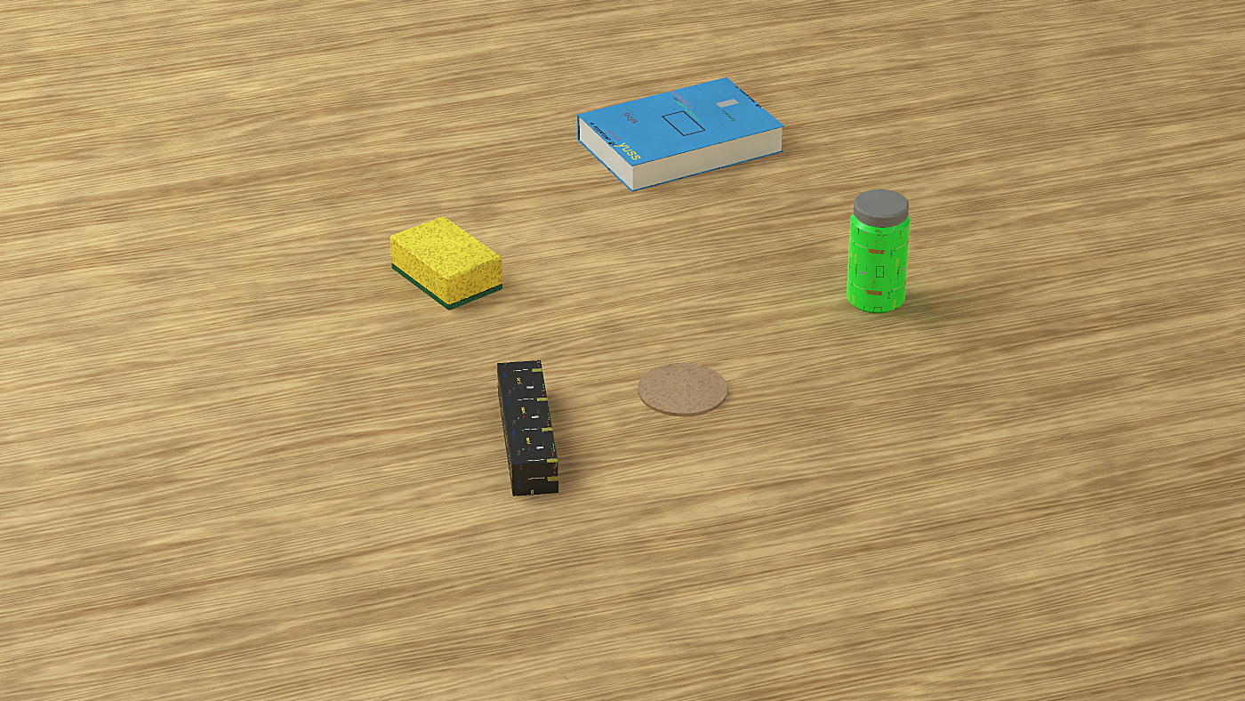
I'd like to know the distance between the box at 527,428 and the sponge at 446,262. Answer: Just about 31 cm.
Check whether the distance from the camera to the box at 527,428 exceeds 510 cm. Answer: no
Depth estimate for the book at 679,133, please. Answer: It's roughly 320 cm from the lens.
